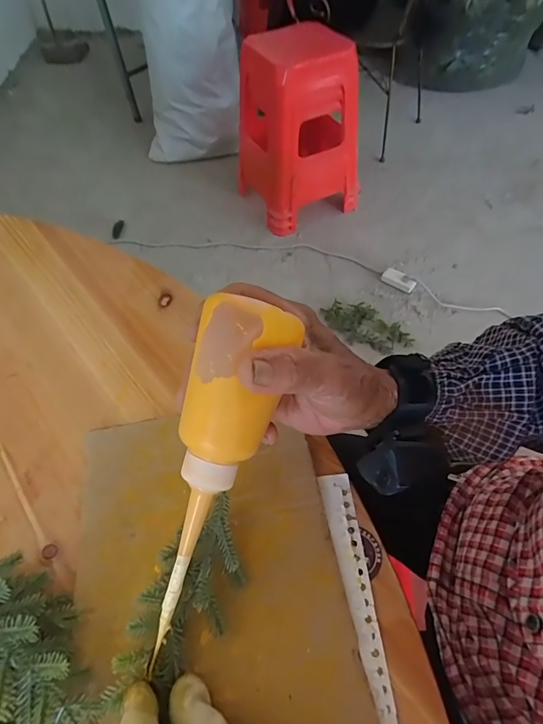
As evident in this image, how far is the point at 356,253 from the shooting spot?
151.6 cm

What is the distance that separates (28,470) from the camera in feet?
1.008

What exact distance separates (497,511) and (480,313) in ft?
3.735

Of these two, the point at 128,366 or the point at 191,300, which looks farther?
the point at 191,300

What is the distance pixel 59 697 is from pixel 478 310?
1.439 meters

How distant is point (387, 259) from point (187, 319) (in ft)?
4.445

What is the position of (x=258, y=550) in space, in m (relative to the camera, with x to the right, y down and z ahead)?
(-0.009, 0.122, 0.258)

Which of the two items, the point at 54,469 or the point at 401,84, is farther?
the point at 401,84

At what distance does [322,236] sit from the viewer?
5.134 feet

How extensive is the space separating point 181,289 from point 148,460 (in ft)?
0.599

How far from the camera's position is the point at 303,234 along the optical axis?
5.087 ft

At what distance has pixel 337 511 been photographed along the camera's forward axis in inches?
10.85

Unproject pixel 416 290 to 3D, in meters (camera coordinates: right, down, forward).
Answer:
(0.499, -0.245, 1.384)

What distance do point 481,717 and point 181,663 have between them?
28.1cm

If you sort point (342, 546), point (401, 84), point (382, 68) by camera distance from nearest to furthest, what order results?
1. point (342, 546)
2. point (382, 68)
3. point (401, 84)

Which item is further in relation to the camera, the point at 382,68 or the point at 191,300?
the point at 382,68

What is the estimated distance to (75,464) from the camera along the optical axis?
30.6 cm

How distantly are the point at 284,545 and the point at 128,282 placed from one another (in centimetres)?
29.6

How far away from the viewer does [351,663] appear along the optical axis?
0.738ft

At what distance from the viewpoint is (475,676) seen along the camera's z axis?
1.128 feet

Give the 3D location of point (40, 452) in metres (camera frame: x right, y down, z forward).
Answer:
(-0.182, 0.071, 0.315)

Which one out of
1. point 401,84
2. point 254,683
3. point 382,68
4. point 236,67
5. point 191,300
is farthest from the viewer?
point 401,84

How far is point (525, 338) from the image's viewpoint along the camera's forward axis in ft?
1.022
